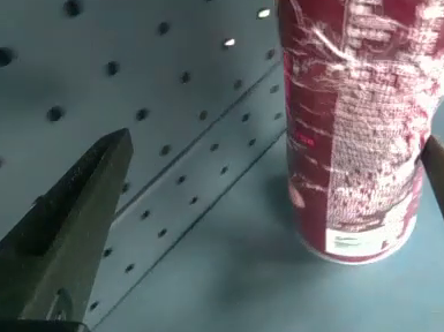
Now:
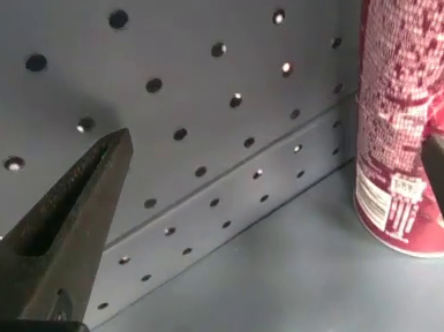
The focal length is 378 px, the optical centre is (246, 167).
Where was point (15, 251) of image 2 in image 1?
on the gripper
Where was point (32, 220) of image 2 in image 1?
on the gripper
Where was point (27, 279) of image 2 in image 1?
on the gripper
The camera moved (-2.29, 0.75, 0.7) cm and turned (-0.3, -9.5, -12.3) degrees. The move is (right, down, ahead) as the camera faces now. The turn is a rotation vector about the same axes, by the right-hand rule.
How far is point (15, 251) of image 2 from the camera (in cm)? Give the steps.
Match in image 1: it moves with the camera, so can't triangulate
Depth ≈ 7.9 cm
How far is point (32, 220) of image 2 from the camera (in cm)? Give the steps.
Match in image 1: it moves with the camera, so can't triangulate
Depth ≈ 8.6 cm
